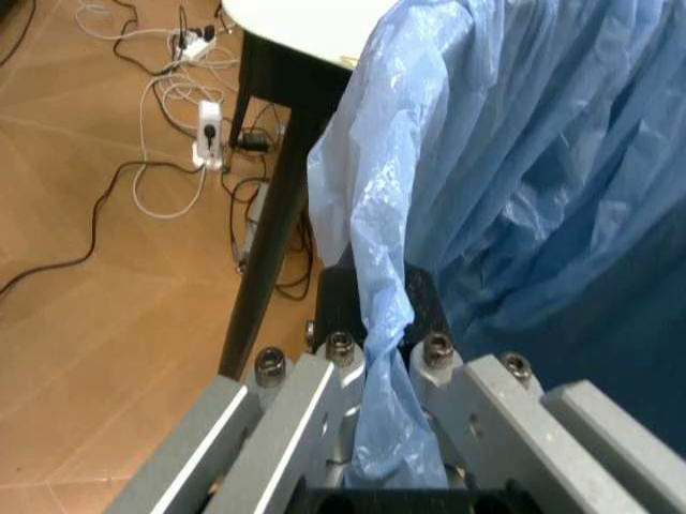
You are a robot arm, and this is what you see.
In camera coordinates, the spot at <27, 58> has a depth of 117.6 cm.
The power strip at <208, 129> sits 114.7 cm from the camera.
The black table leg at <272, 213> has a depth from the camera of 42.8 cm.
From the lens, the spot at <291, 171> is about 39.7 cm away.
Relative to the camera, the spot at <49, 447> sits at a depth of 71.0 cm.
